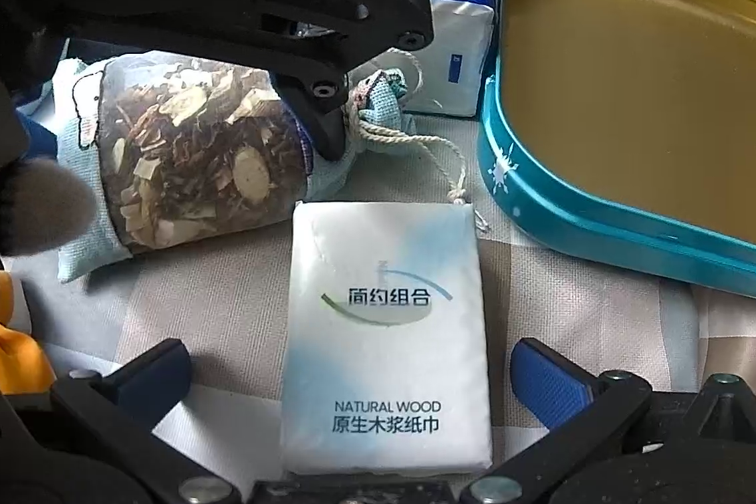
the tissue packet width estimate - 4.7 cm
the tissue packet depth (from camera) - 11.3 cm
